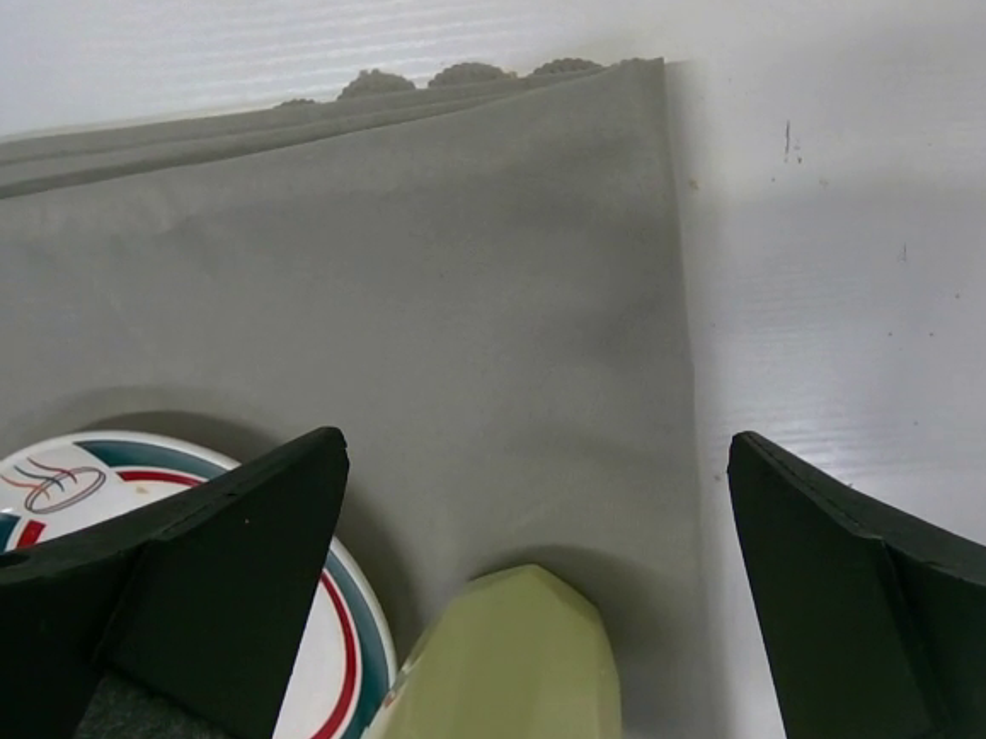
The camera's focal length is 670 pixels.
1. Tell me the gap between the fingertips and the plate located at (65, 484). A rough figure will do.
Around 23cm.
